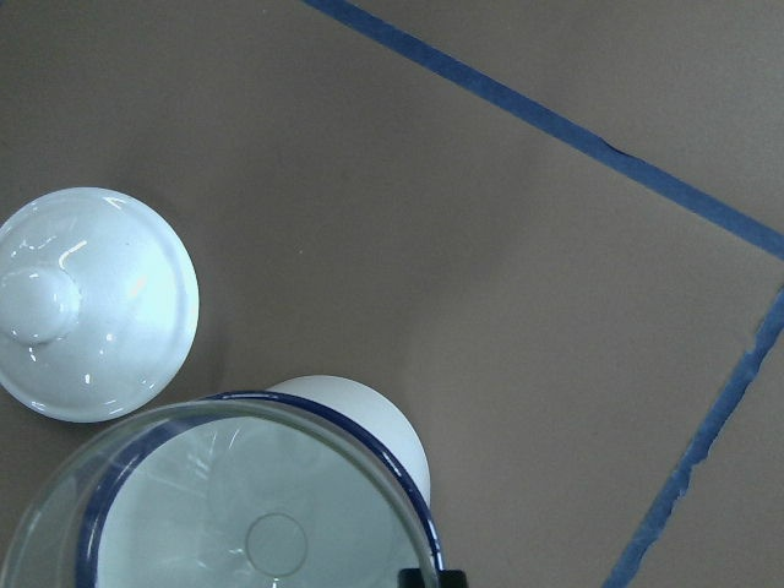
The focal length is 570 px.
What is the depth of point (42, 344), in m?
0.245
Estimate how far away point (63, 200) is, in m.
0.263
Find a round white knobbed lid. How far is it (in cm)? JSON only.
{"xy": [99, 290], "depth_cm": 24.7}
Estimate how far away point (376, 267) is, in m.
0.263
